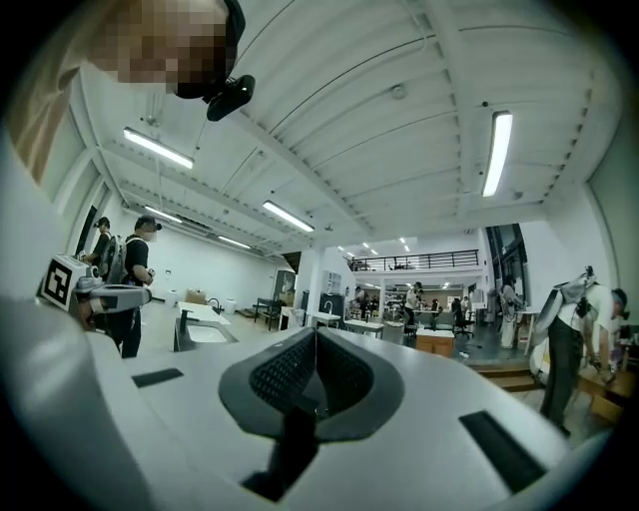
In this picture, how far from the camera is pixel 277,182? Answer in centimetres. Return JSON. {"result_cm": 227.6}
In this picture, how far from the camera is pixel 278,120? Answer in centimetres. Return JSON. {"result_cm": 125.9}
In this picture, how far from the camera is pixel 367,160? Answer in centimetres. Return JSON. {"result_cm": 165.8}
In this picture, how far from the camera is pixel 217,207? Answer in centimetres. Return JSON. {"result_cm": 324.8}
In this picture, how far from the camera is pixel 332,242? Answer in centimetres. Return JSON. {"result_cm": 416.7}
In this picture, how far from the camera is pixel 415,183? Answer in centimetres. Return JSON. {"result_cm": 184.5}
